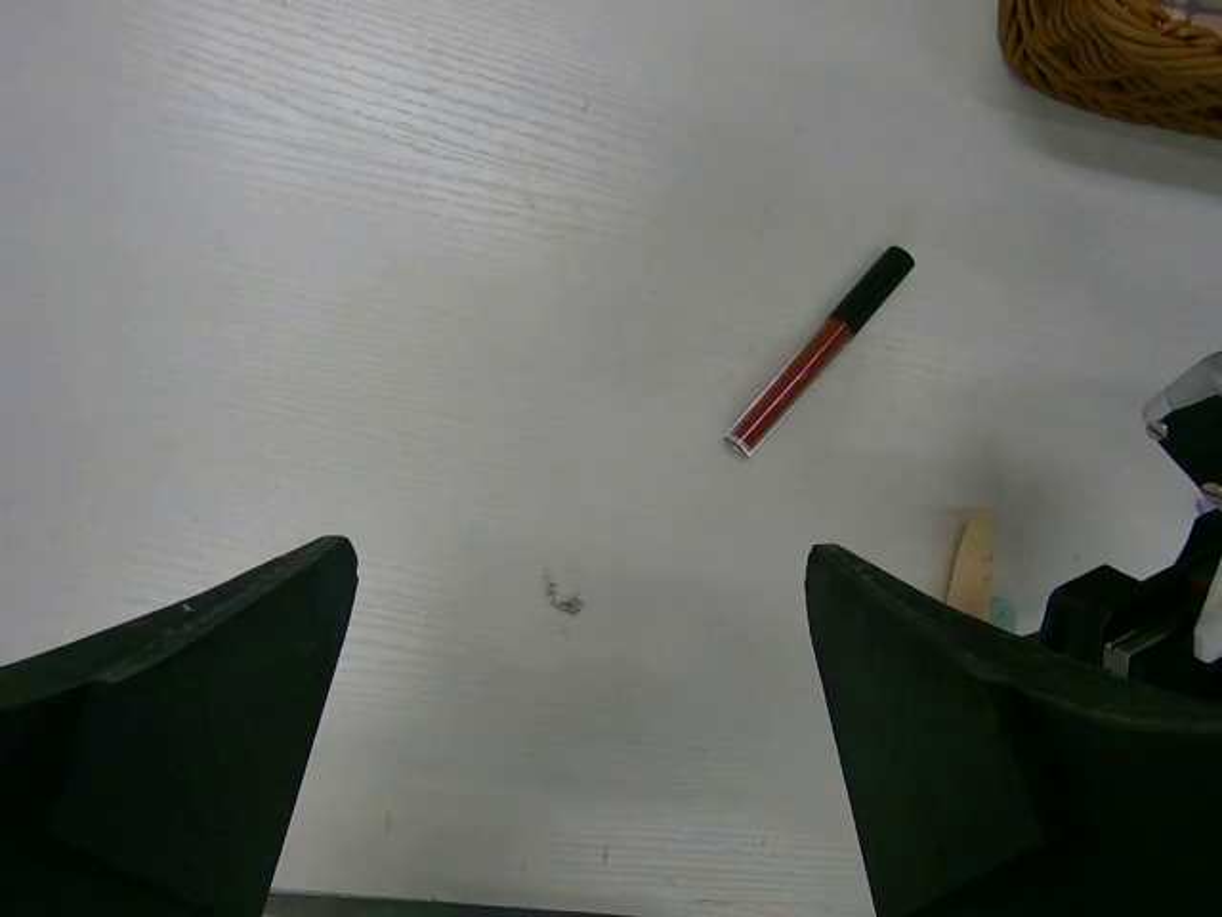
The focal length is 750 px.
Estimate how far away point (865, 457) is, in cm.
31.7
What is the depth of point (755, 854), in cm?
33.5
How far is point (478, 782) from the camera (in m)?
0.31
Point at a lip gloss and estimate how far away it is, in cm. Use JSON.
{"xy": [881, 281], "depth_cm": 29.7}
